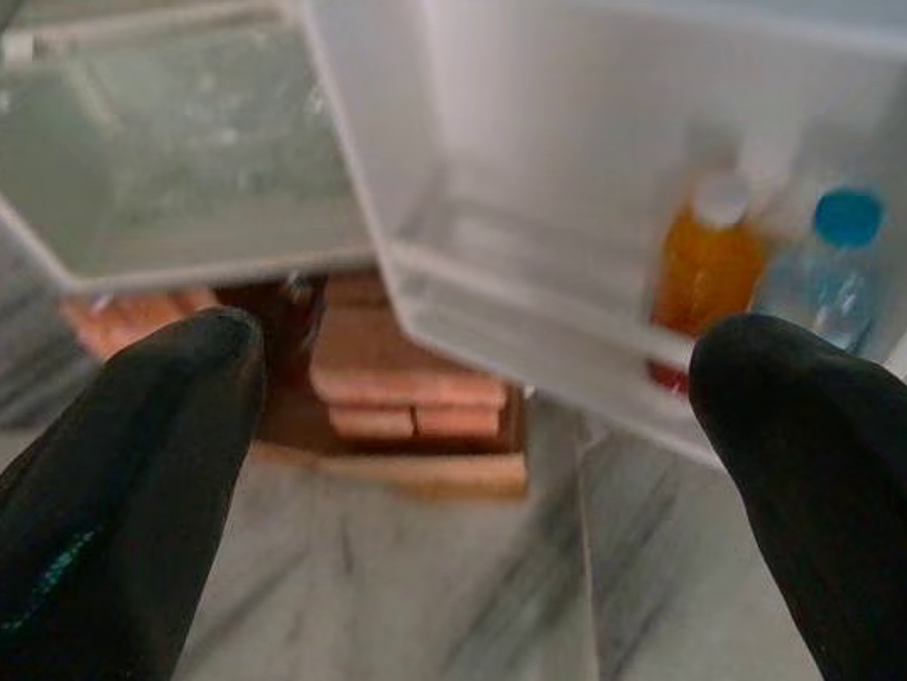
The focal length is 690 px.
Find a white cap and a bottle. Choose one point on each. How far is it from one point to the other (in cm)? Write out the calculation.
White cap: at (720, 203), depth: about 39.0 cm
Bottle: at (713, 254), depth: about 40.5 cm
Offset across the image: about 2.8 cm
Depth offset = 40.5 - 39.0 = 1.5 cm
Total distance = sqrt(offset across the image^2 + depth offset^2) = sqrt(2.8^2 + 1.5^2) = 3.2 cm
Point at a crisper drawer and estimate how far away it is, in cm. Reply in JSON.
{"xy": [120, 97], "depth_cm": 72.9}
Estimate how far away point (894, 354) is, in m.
0.340
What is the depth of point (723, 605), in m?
0.722
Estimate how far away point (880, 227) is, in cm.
34.5
